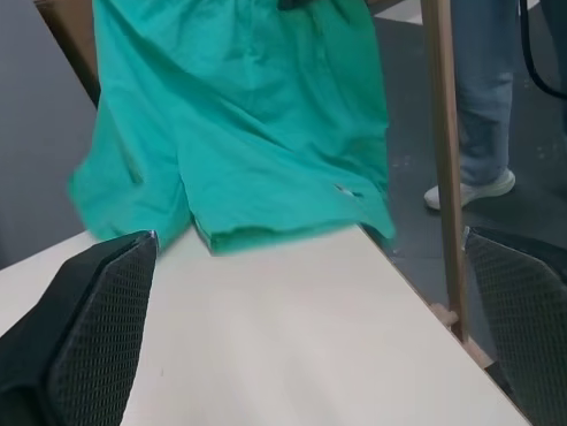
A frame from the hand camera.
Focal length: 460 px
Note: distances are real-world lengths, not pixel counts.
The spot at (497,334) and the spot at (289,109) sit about 42.3cm from each other.
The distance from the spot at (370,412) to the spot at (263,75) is 33.7cm.
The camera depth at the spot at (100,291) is 7.3cm.
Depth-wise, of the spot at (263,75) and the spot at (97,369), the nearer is the spot at (97,369).
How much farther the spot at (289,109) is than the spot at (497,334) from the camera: 39.9cm.
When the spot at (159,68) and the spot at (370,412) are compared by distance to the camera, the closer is the spot at (370,412).
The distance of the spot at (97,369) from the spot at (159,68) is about 43.7cm.
